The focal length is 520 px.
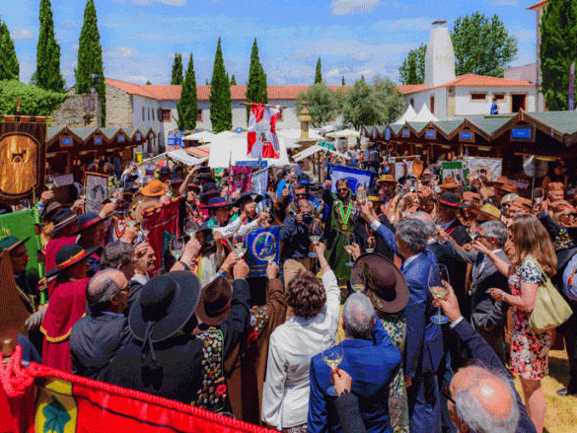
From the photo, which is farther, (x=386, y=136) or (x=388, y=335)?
(x=386, y=136)

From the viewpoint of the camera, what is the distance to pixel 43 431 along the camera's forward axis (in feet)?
8.75

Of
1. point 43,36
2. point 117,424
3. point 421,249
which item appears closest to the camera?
point 117,424

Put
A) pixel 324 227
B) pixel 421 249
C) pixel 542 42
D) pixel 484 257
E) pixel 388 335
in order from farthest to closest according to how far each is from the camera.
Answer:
pixel 542 42 > pixel 324 227 > pixel 484 257 > pixel 421 249 > pixel 388 335

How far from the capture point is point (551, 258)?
3.75 m

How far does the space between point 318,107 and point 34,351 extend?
4927 cm

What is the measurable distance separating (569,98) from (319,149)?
1645cm

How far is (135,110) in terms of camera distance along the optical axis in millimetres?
51273

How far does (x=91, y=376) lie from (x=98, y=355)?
0.17m

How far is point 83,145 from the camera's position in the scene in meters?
16.8

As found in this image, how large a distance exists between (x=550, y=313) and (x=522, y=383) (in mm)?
608

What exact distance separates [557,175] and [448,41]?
142 feet

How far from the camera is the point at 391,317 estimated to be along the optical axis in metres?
3.36

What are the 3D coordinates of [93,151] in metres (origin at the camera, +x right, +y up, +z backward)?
(-6.85, 2.29, -18.53)

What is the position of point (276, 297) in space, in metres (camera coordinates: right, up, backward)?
(-0.08, -0.57, -3.61)

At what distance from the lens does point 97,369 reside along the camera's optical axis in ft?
9.77

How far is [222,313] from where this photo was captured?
2.95 metres

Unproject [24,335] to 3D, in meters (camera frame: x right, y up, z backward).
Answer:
(-1.74, -0.79, -3.49)

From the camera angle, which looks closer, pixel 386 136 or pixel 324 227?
pixel 324 227

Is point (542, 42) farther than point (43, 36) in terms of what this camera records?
No

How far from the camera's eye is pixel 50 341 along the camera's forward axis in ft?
12.0

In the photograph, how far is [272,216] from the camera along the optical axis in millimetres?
7497

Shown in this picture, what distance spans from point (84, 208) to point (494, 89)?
42.0m
